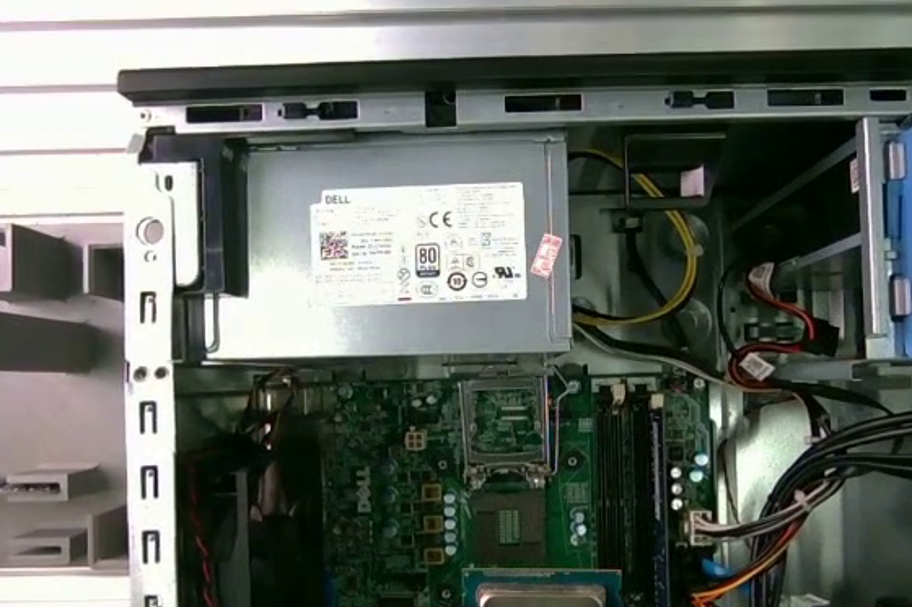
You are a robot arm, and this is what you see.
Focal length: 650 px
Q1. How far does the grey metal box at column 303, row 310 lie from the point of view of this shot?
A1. 23.3 cm.

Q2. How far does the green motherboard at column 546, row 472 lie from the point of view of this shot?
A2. 36.9 cm.

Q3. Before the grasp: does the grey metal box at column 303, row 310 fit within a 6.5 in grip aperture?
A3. Yes

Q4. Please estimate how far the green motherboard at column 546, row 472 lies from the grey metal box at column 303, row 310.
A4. The distance is about 18.5 cm.

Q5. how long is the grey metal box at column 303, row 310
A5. It measures roughly 11.5 cm.

